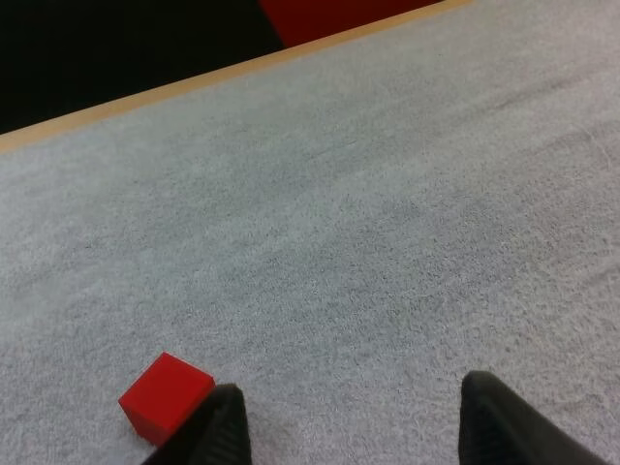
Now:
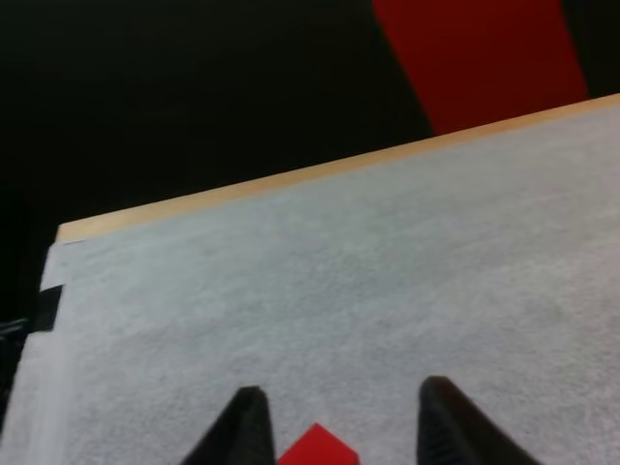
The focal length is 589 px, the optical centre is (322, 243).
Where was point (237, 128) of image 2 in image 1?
[68, 59]
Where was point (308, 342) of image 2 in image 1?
[157, 273]
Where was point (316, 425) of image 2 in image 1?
[163, 356]
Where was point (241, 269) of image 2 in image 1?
[75, 206]
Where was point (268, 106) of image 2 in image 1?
[101, 32]
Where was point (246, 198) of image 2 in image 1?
[77, 129]
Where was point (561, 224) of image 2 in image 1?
[413, 124]
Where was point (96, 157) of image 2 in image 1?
out of view
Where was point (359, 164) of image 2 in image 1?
[205, 83]
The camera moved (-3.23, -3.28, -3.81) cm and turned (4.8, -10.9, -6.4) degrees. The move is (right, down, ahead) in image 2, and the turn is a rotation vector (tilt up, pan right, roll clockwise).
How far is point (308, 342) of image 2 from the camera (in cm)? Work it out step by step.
In image 1: (157, 273)
Lens distortion: small
Without the rotation = (157, 273) rotated by (-4.8, 10.9, 6.4) degrees = (267, 309)
Parallax in x = 267 - 308 = -41 px
Pixels from centre = 267 - 322 = -55 px
Depth = (focal length * move right - pixels from centre * move ahead) / parallax = (589 * (-3.23) - (-55) * (-3.81)) / (-41) = (-1902.47 - 209.55) / (-41) = -2112.02 / (-41) = 51.5 cm
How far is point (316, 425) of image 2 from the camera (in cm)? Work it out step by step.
In image 1: (163, 356)
Lens distortion: small
Without the rotation = (163, 356) rotated by (-4.8, 10.9, 6.4) degrees = (263, 391)
Parallax in x = 263 - 316 = -53 px
Pixels from centre = 263 - 322 = -59 px
Depth = (focal length * move right - pixels from centre * move ahead) / parallax = (589 * (-3.23) - (-59) * (-3.81)) / (-53) = (-1902.47 - 224.79) / (-53) = -2127.26 / (-53) = 40.1 cm
